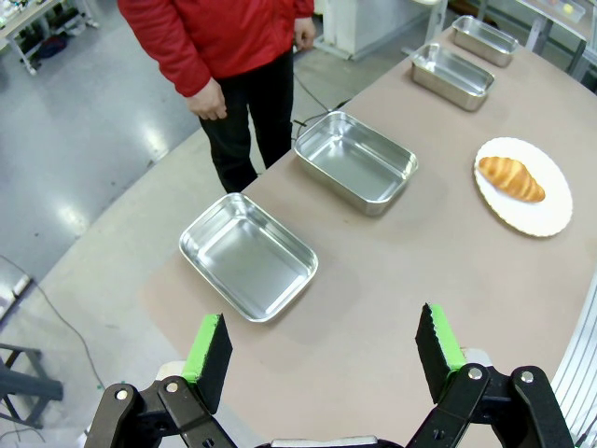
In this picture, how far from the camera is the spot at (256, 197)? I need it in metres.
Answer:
Roughly 0.566 m from the viewpoint.
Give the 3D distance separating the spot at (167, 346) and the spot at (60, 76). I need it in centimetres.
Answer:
Straight line: 291.1 cm.
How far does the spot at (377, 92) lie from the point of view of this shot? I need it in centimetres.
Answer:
Around 67.6 cm.
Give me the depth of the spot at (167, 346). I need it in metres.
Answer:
Roughly 1.332 m from the viewpoint.
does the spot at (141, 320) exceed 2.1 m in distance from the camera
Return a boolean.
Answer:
false
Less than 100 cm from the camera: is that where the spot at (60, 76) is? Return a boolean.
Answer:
false
